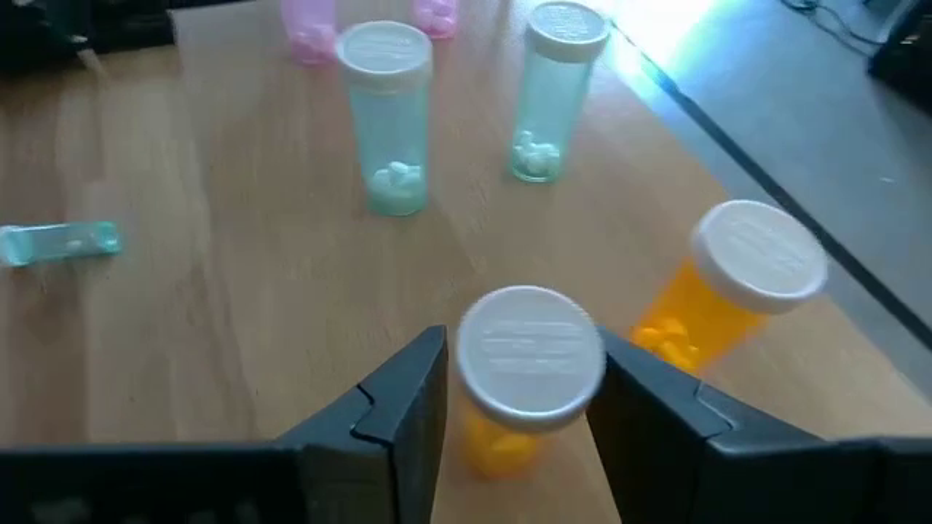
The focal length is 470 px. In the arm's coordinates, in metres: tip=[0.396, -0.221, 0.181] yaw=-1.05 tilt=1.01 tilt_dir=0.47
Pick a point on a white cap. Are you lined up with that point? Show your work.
White cap: pixel (529, 341)
Where the gripper would land, going straight down: (521, 342)
Error right in the image ≈ -0.002 m
Error up in the image ≈ -0.012 m
Image right, in the arm's axes = (cos(yaw), sin(yaw)) = (cos(-1.05), sin(-1.05)) = (0.498, -0.867)
Image up, in the arm's axes = (-sin(yaw), cos(yaw)) = (0.867, 0.498)
Move = error right * image right + error up * image up = -0.002 * (0.498, -0.867) + (-0.012) * (0.867, 0.498) = (-0.011, -0.004) m
Target = tip + move = (0.396, -0.221) + (-0.011, -0.004) = (0.385, -0.225) m
Distance to move = sqrt((-0.011)^2 + (-0.004)^2) = 0.012 m
Lined up (within 0.02 m)? 0.012 < 0.02, so yes
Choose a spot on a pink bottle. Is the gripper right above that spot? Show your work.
Pink bottle: pixel (441, 29)
Where the gripper would land, going straight down: (521, 342)
Error right in the image ≈ -0.026 m
Error up in the image ≈ 0.184 m
Image right, in the arm's axes = (cos(yaw), sin(yaw)) = (cos(-1.05), sin(-1.05)) = (0.498, -0.867)
Image up, in the arm's axes = (-sin(yaw), cos(yaw)) = (0.867, 0.498)
Move = error right * image right + error up * image up = -0.026 * (0.498, -0.867) + 0.184 * (0.867, 0.498) = (0.147, 0.114) m
Target = tip + move = (0.396, -0.221) + (0.147, 0.114) = (0.543, -0.107) m
Distance to move = sqrt(0.147^2 + 0.114^2) = 0.186 m
Lined up (within 0.02 m)? 0.186 >= 0.02, so no
